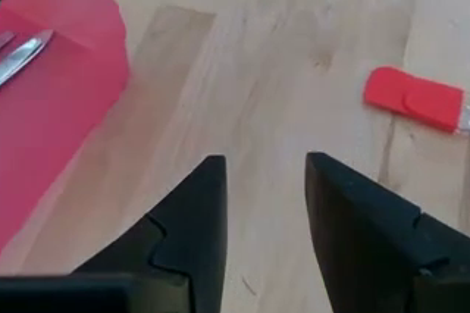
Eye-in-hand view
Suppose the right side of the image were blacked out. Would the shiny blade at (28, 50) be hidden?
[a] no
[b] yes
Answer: a
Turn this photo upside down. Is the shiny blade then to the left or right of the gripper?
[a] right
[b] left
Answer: a
